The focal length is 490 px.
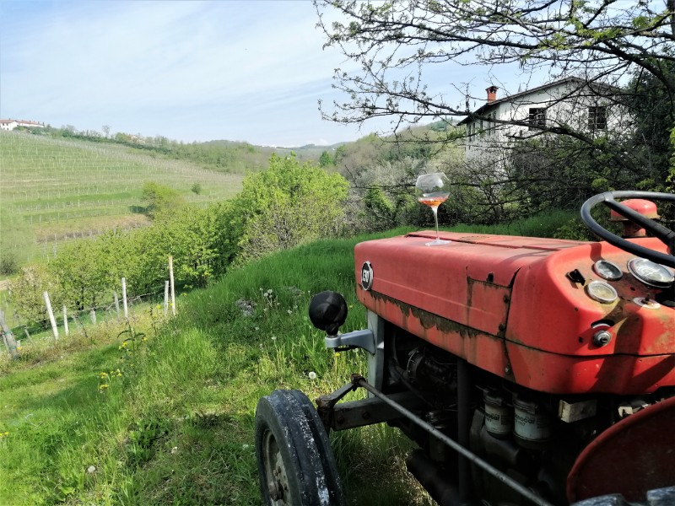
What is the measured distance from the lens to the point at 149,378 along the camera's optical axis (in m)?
4.70

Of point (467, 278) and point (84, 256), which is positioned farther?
point (84, 256)

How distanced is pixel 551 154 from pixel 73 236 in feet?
226

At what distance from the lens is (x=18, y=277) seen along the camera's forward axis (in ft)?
121

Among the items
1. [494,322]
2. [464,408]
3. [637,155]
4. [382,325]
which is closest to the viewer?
[494,322]

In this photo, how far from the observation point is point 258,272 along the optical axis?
23.7ft

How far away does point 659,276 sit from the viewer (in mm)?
1234

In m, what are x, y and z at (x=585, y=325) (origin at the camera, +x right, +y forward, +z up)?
(0.57, 1.13, -0.17)

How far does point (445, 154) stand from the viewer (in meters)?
11.8

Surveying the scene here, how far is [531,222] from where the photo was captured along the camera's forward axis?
8211 millimetres

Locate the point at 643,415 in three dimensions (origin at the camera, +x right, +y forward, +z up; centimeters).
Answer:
(63, 101, -33)

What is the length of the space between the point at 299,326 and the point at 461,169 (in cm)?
446

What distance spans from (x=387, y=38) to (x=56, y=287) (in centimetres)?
3842

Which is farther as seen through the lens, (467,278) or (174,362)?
(174,362)

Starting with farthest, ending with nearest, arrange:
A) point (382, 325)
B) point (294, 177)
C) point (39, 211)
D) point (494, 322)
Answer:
point (39, 211)
point (294, 177)
point (382, 325)
point (494, 322)

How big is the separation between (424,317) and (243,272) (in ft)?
19.9

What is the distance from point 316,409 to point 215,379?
2.69m

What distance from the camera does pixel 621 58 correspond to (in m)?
5.09

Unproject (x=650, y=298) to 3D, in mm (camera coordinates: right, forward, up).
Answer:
(765, 1205, -113)

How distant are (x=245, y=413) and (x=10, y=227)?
230 ft

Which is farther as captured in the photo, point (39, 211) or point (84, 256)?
point (39, 211)

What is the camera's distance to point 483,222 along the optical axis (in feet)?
27.1

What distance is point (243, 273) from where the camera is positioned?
297 inches
